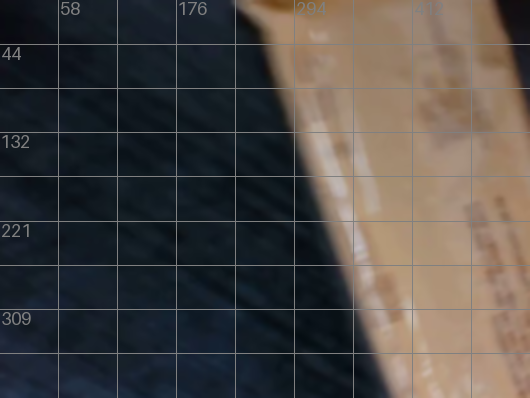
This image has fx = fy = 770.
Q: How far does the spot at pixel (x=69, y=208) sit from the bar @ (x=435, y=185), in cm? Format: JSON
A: {"value_cm": 9.1}
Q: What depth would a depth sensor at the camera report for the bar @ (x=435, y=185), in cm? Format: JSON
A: {"value_cm": 19.7}
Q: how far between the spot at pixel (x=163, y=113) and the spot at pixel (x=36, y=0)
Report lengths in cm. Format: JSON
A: {"value_cm": 3.9}
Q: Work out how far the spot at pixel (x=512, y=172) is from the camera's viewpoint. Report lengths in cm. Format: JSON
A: {"value_cm": 20.1}
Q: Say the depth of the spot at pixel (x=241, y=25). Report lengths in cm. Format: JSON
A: {"value_cm": 19.3}
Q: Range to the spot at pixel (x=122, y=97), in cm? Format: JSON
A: {"value_cm": 19.0}
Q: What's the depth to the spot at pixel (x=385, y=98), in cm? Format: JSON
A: {"value_cm": 19.6}
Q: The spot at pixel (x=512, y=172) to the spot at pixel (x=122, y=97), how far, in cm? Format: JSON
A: {"value_cm": 10.1}
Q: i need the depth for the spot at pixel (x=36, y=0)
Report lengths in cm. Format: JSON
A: {"value_cm": 18.8}
